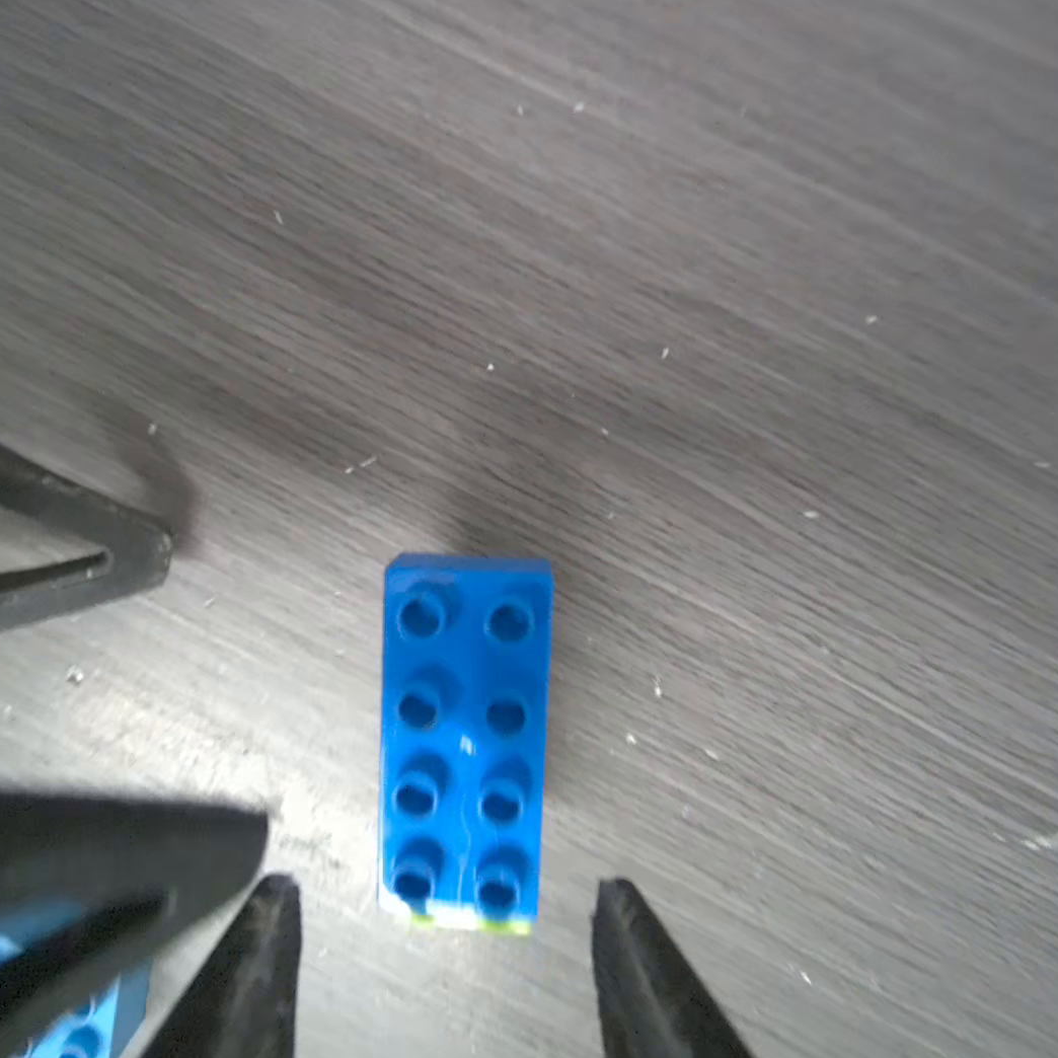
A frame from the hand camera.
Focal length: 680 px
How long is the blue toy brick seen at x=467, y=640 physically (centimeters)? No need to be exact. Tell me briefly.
Looks like 7 cm.
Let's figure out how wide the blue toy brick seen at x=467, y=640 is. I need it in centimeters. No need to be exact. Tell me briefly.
Just about 3 cm.
